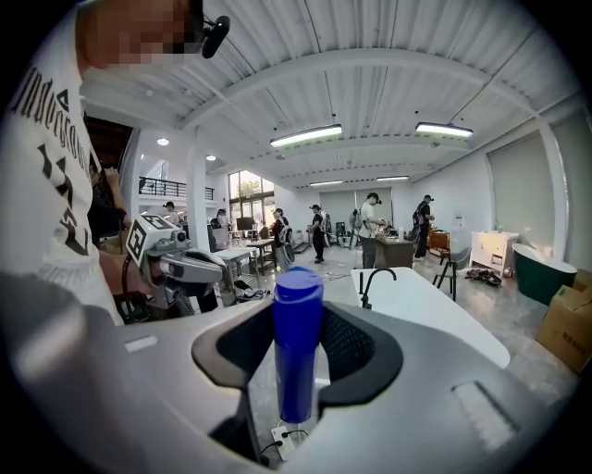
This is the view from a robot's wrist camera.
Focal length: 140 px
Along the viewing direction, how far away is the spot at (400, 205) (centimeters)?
474.1cm
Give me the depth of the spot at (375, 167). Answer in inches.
161.6in
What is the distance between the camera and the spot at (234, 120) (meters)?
1.751m
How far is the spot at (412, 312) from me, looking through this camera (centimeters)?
70.3cm
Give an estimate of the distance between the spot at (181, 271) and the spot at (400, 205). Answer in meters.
6.307m
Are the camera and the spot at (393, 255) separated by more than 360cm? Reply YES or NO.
NO
